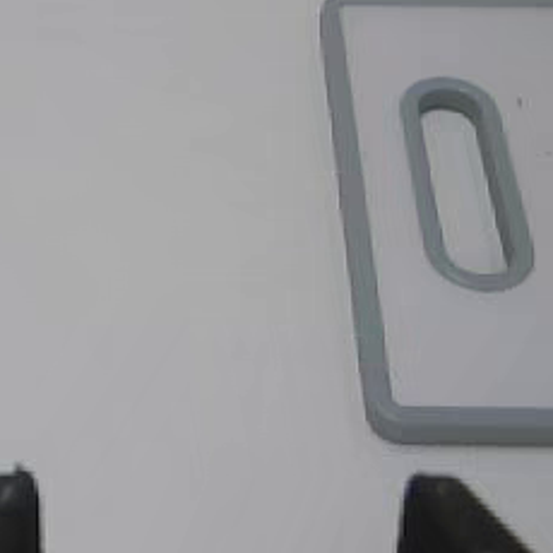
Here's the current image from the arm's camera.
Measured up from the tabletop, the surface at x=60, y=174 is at 0.0 cm.
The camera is 33.9 cm above the tabletop.
